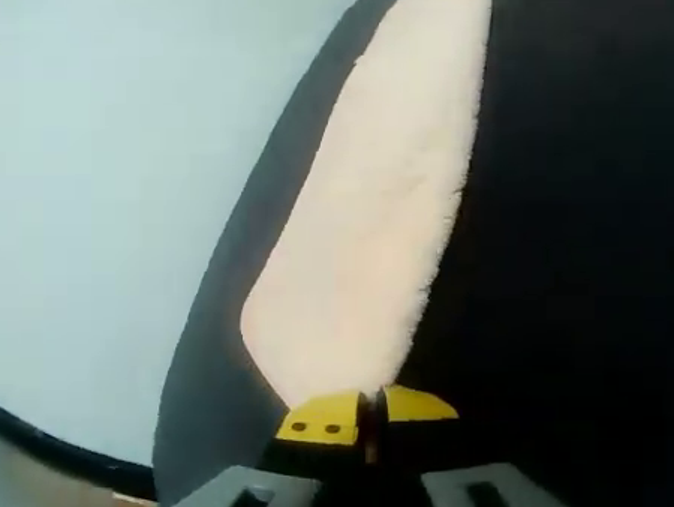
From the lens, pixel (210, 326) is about 379 mm away.
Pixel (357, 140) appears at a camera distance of 215 mm.
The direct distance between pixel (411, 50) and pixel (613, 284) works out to 228 mm.
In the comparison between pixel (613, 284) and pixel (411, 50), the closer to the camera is pixel (613, 284).
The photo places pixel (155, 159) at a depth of 485 mm.
